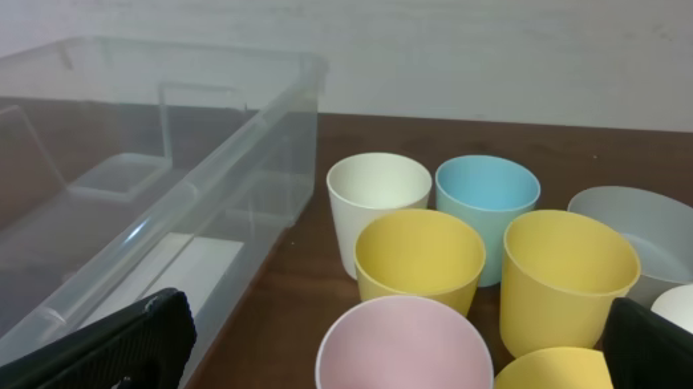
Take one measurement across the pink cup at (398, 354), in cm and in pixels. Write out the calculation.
Real span: about 7.4 cm
Opposite edges: (319, 354), (489, 354)
Span in pixels = 489 - 319 = 170 px
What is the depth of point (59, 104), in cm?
40.4
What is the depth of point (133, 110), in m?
0.446
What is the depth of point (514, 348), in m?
0.276
